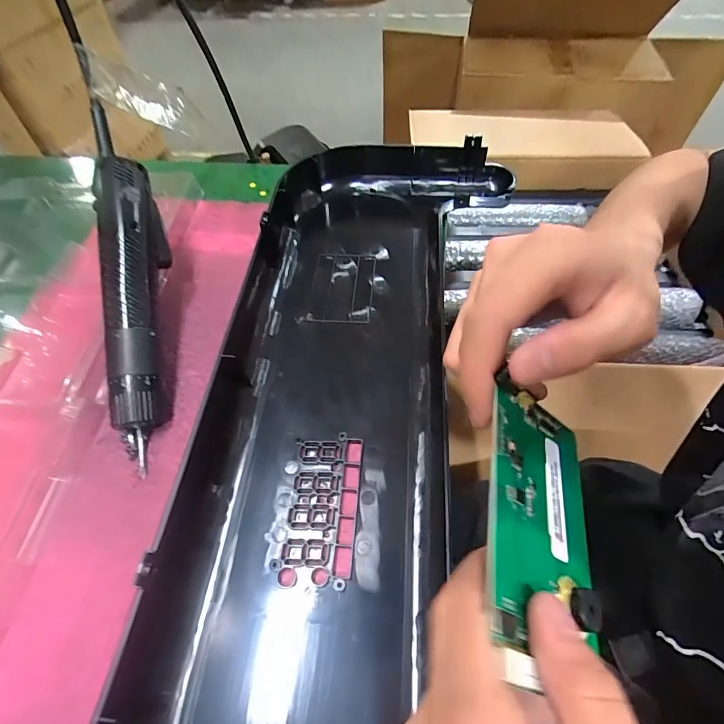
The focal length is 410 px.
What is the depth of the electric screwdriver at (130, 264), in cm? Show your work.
Edge pixels: (102, 105), (125, 446)
Physical span across the line of sight: about 24.0 cm
Span in the image = sqrt((125 - 102)^2 + (446 - 105)^2) = 342 px
Depth = focal length * physical span / span in the image = 410 * 24.0 / 342 = 28.8 cm
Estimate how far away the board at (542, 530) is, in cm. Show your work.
Edge pixels: (504, 367), (536, 692)
Physical span across the line of sight: about 12.4 cm
Span in the image = sqrt((536 - 504)^2 + (692 - 367)^2) = 327 px
Depth = focal length * physical span / span in the image = 410 * 12.4 / 327 = 15.5 cm
